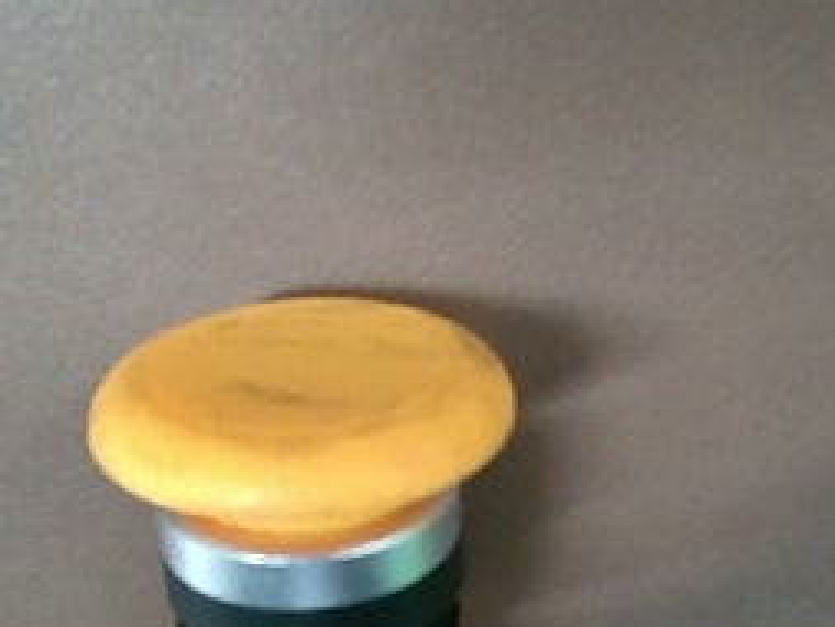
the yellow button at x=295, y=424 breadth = 4 centimetres
